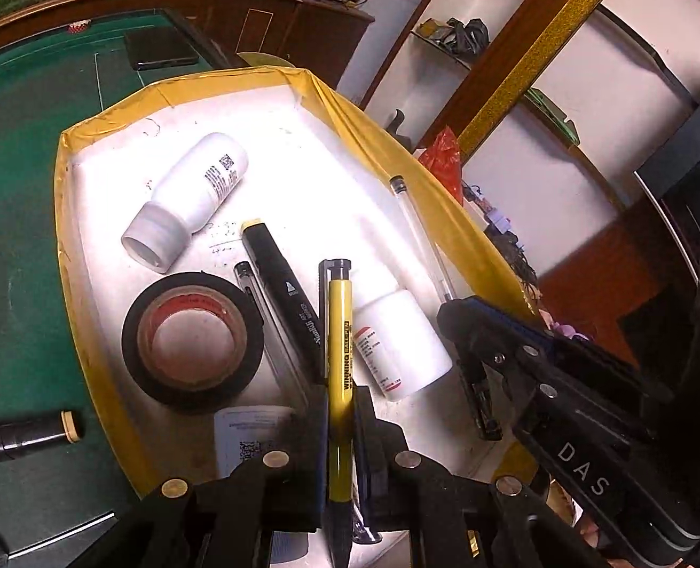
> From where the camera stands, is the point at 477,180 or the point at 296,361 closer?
point at 296,361
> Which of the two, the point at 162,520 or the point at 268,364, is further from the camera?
point at 268,364
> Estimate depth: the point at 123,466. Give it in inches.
2.8
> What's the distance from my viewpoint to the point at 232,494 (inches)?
2.4
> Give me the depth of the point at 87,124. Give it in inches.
5.3
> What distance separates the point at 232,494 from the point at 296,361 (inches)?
3.3
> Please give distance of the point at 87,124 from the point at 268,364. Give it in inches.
7.3
